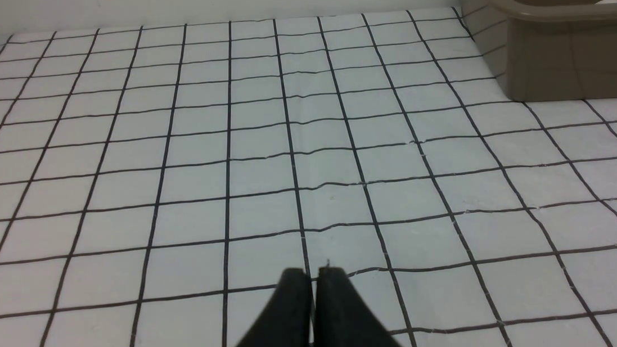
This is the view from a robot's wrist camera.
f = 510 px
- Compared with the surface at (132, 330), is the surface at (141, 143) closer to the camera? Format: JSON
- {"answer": false}
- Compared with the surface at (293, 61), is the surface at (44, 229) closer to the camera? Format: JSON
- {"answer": true}
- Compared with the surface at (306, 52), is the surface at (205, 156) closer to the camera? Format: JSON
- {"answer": true}
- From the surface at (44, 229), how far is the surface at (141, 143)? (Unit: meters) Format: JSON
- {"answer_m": 0.099}
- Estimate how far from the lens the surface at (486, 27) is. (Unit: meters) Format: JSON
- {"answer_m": 0.434}
